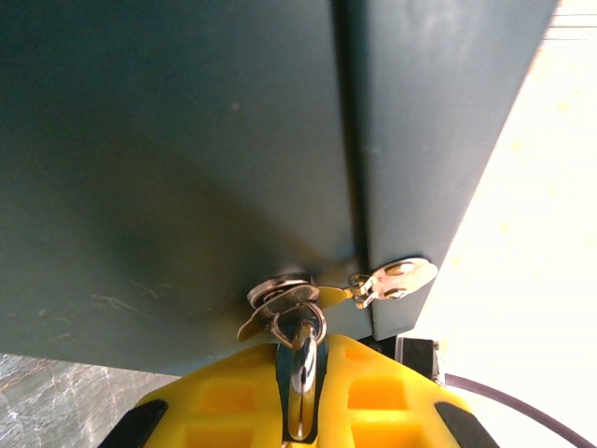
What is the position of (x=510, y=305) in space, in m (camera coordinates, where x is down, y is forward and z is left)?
(0.131, 0.590, -0.352)

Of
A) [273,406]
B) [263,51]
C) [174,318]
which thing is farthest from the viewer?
[174,318]

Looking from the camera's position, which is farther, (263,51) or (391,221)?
(391,221)

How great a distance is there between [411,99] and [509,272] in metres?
0.65

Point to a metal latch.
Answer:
(396,278)

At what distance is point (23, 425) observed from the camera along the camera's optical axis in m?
0.14

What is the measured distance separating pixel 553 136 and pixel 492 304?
11.62 inches

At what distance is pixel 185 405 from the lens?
0.06 meters

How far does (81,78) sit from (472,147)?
0.174 ft

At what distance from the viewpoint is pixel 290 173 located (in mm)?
52

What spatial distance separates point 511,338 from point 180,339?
640 mm

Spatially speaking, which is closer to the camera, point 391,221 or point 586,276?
point 391,221

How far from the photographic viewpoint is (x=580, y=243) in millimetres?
573

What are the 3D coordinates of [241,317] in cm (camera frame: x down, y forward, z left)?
(2.2, 8.8, 1.3)

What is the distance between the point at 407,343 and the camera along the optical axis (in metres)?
0.20

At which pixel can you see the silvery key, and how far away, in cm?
[300,373], 6.1 cm

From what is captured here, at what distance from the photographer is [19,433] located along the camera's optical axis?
5.28 inches

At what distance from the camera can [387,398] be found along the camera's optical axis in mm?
66

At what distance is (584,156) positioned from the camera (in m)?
0.58
